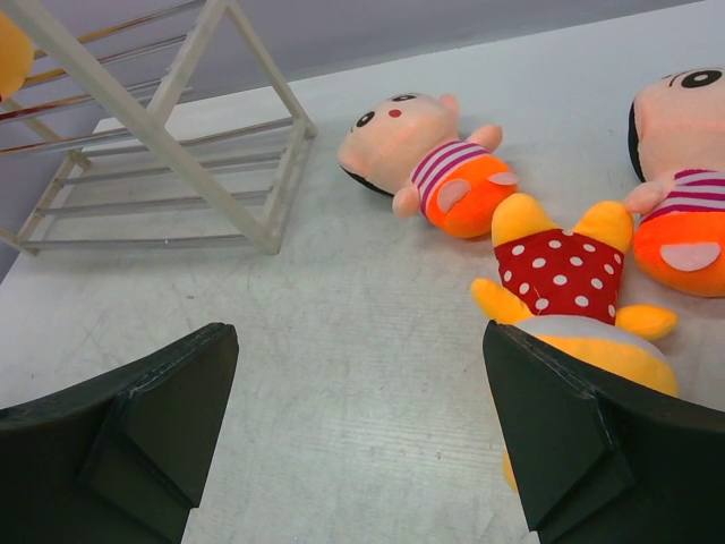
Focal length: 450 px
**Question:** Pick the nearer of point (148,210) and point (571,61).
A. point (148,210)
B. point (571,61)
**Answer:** B

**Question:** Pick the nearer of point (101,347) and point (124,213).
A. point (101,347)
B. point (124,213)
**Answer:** A

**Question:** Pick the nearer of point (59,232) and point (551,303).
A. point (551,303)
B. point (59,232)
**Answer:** A

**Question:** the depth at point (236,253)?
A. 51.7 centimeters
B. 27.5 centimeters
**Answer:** A

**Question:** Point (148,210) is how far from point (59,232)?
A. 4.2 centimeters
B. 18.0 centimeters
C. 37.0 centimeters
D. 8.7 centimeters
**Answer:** B

